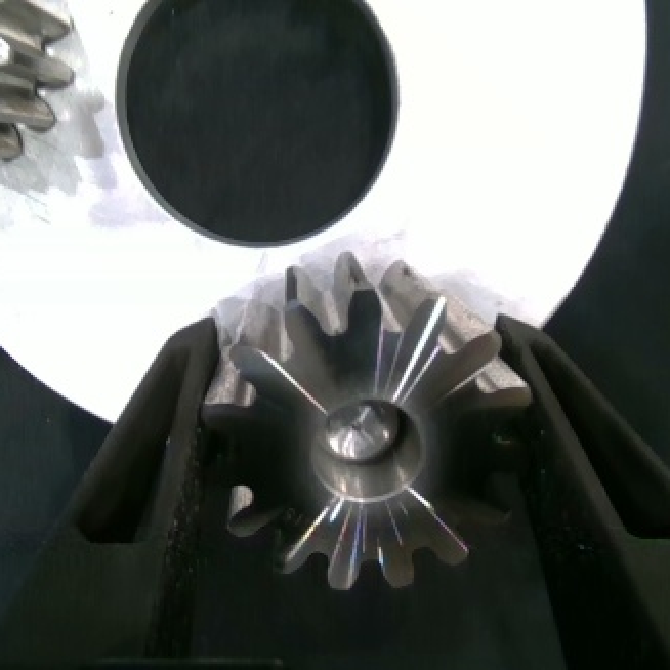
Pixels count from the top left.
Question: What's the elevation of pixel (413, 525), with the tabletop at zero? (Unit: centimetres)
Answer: 4.3 centimetres

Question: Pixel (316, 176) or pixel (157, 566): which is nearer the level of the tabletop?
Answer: Pixel (316, 176)

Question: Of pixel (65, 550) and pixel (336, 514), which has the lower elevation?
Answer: Pixel (336, 514)

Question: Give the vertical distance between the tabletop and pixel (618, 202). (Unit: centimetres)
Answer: 0.0 centimetres

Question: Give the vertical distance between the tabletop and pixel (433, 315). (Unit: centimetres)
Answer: 4.1 centimetres

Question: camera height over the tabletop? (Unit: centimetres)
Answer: 13.1 centimetres

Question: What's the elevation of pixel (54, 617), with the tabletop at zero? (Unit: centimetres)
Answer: 7.5 centimetres

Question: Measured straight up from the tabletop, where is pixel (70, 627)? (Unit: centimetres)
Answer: 7.6 centimetres

